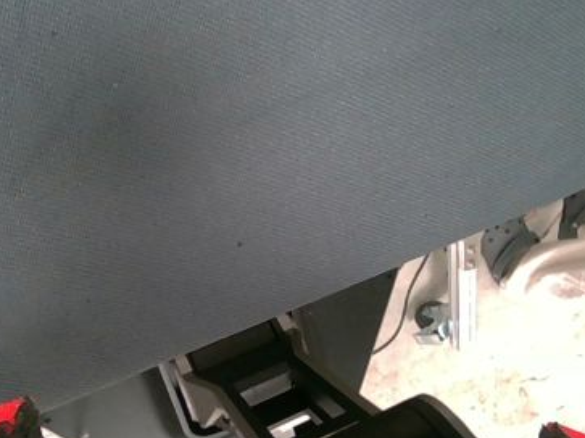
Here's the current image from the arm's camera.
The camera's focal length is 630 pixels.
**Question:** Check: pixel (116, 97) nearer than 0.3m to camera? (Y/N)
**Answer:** Y

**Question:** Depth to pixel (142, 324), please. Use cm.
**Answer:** 16.2cm from the camera.

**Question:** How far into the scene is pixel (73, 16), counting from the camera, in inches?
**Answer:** About 5.3in from the camera.

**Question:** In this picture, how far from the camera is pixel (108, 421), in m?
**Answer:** About 0.817m from the camera.

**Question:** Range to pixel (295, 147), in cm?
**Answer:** Roughly 16.5cm.

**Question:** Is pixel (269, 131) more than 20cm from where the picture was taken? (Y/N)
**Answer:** N

